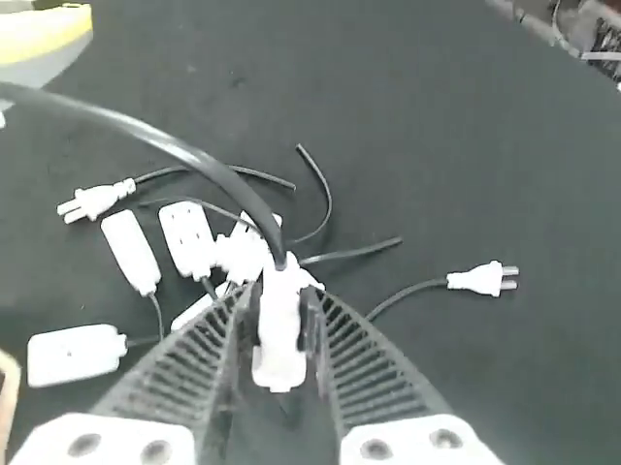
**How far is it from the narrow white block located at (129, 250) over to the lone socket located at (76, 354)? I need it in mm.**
73

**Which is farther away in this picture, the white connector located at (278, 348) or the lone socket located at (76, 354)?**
lone socket

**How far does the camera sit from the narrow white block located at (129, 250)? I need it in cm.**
30.5

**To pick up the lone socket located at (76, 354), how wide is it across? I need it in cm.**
3.3

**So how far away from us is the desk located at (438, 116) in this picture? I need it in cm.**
38.2

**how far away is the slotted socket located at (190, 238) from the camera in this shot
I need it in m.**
0.311

